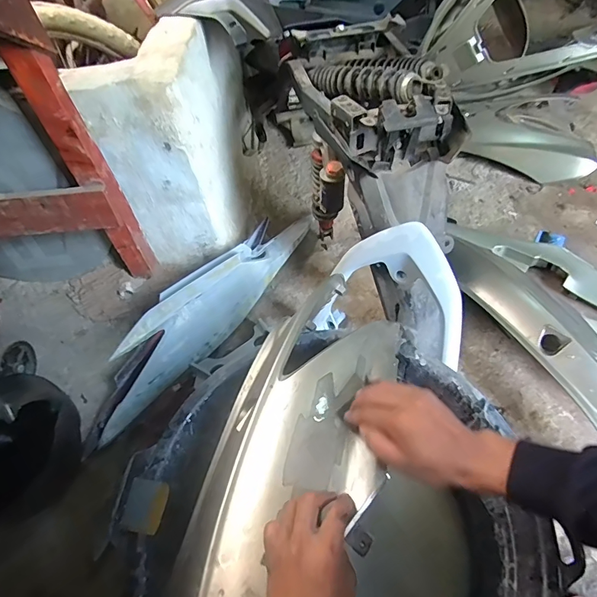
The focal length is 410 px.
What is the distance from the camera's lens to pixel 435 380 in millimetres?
552

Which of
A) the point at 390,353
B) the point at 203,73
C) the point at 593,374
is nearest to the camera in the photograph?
the point at 390,353

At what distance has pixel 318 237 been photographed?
3.509ft

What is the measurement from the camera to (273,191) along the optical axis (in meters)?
1.203

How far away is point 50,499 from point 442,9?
1.619 meters

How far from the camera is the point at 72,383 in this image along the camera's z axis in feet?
2.913

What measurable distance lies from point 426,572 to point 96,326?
820 mm

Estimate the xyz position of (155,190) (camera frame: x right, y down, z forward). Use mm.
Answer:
(-300, -227, 864)

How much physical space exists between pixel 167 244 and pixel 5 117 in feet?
1.231

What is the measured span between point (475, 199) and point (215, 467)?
98.4 cm

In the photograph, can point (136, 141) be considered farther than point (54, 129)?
Yes

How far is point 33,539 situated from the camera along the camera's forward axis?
2.262ft

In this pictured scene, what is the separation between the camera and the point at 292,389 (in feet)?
1.594

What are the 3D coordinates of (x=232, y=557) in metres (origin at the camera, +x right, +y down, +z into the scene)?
(-0.061, 0.241, 0.383)

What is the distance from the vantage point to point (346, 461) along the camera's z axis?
1.416 feet

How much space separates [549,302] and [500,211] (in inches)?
15.96

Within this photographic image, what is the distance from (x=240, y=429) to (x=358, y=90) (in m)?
0.624

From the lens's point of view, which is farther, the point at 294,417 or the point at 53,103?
the point at 53,103

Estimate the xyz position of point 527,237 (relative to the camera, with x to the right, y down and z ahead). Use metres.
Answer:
(0.571, -0.151, 1.027)

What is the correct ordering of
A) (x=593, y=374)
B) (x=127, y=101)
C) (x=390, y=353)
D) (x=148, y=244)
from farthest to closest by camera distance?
(x=148, y=244) > (x=127, y=101) > (x=593, y=374) > (x=390, y=353)

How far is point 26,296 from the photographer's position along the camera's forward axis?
3.306 ft

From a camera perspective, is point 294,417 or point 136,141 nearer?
point 294,417

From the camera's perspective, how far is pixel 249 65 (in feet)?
4.334
